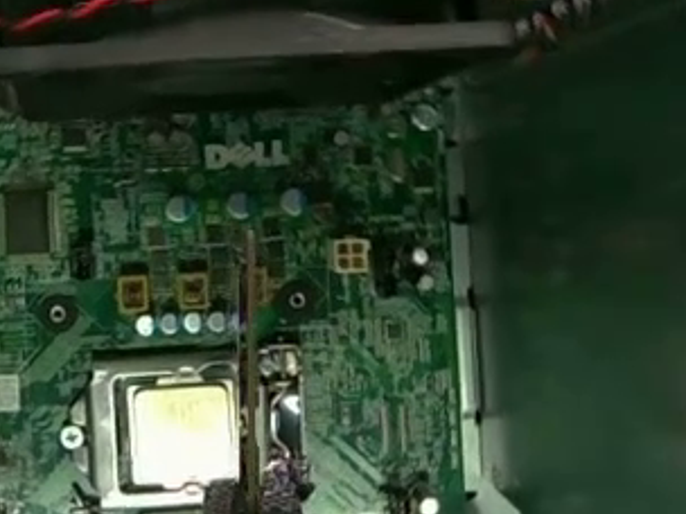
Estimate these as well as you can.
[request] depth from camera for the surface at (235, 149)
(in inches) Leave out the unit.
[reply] 11.0
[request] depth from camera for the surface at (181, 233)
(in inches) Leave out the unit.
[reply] 10.9
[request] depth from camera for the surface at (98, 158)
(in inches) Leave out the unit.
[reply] 10.7
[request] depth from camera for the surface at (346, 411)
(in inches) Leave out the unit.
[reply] 11.5
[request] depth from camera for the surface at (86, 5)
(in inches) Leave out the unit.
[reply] 5.0
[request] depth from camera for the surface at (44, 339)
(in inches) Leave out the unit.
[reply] 10.7
